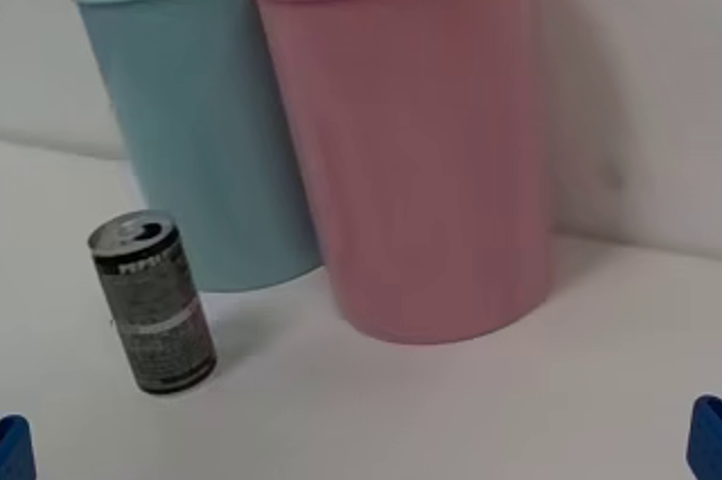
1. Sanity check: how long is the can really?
11.2 cm
